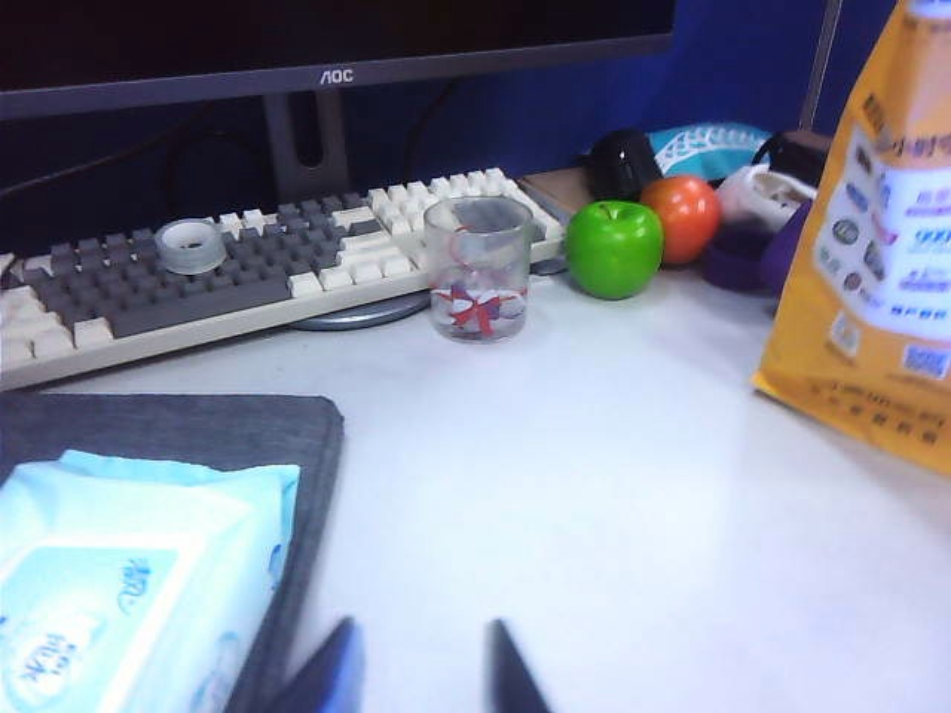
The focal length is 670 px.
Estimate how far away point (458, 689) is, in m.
0.278
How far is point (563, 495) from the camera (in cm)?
37.0
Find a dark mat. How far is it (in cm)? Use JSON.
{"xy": [180, 432], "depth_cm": 37.9}
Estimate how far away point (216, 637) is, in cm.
23.2
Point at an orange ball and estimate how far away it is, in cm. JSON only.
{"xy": [684, 216], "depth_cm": 57.1}
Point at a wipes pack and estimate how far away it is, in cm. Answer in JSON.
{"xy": [121, 581], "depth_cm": 24.1}
